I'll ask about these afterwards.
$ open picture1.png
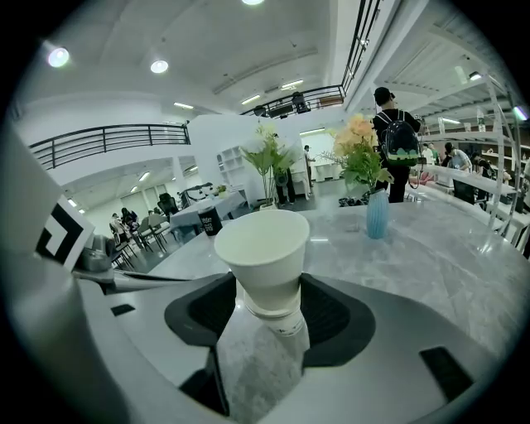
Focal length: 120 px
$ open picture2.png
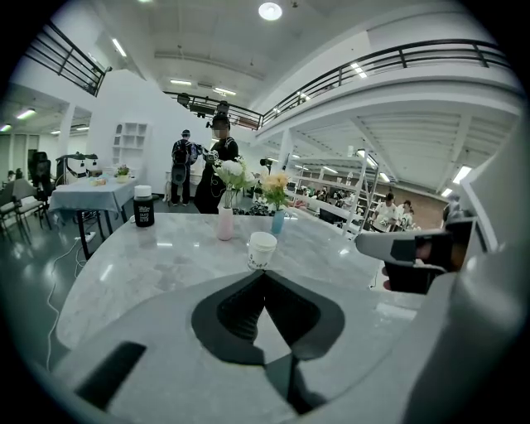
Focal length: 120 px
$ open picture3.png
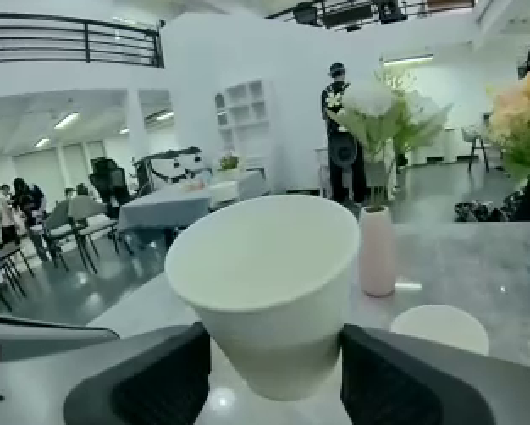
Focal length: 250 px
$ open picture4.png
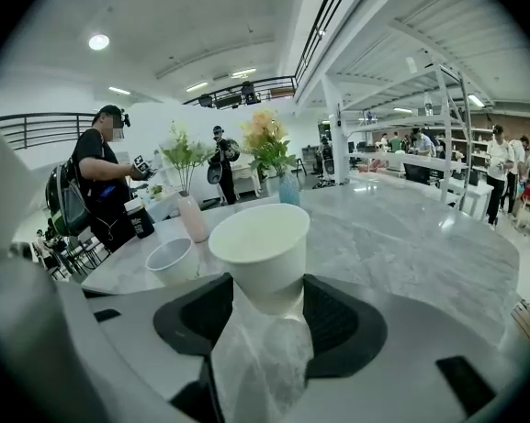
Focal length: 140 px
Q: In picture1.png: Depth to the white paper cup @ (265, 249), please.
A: 0.07 m
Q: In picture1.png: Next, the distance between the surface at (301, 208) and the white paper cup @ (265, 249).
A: 2.69 m
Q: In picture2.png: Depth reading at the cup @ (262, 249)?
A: 0.30 m
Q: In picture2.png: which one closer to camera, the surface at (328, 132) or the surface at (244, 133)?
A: the surface at (328, 132)
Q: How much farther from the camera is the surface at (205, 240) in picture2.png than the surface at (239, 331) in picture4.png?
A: 0.29 m
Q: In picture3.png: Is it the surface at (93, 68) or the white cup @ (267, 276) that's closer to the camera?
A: the white cup @ (267, 276)
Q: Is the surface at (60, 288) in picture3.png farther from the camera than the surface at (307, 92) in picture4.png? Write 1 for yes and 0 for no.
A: 0
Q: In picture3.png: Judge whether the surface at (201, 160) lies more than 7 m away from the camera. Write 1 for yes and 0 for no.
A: 0
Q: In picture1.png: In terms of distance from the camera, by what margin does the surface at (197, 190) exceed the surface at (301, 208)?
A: 0.82 m
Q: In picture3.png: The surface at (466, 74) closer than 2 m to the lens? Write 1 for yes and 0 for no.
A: 0
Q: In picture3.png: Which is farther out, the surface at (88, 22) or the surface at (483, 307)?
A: the surface at (88, 22)
